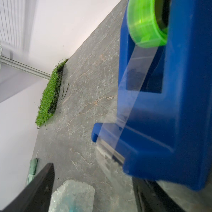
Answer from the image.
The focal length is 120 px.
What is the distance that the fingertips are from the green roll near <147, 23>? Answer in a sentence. From the end effector fingertips to the green roll near <147, 23> it is 101 millimetres.
